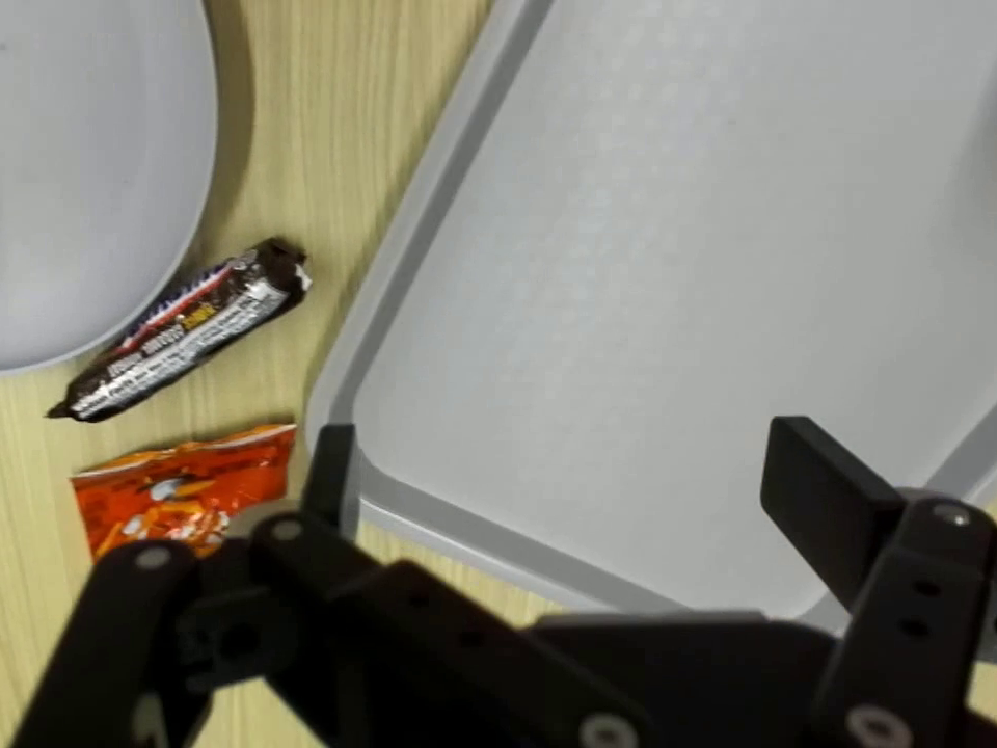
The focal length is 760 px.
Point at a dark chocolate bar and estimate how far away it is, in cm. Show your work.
Pixel: (189, 332)
Edge pixels: (50, 409), (304, 250)
Apparent span = √((304 - 50)² + (409 - 250)²) = 300 px
Physical span ≈ 13.9 cm
Distance from the camera = focal length × physical span / apparent span = 760 × 13.9 / 300 = 35.2 cm
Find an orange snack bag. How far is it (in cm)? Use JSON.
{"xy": [189, 488], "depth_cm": 35.4}
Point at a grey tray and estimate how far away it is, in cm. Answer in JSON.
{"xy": [475, 541], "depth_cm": 38.1}
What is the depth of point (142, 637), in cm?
9.0
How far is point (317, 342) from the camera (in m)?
0.356
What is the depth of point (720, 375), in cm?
35.0
